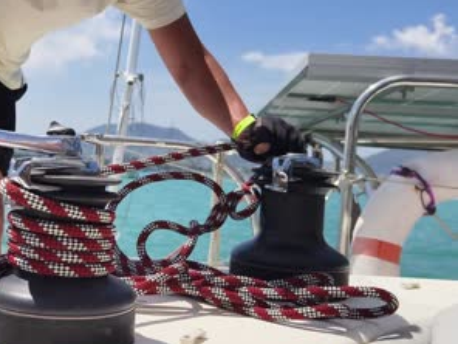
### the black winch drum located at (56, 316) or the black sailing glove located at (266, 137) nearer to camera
I'd say the black winch drum.

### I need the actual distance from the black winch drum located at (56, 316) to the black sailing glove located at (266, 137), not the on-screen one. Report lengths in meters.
approx 0.537 m

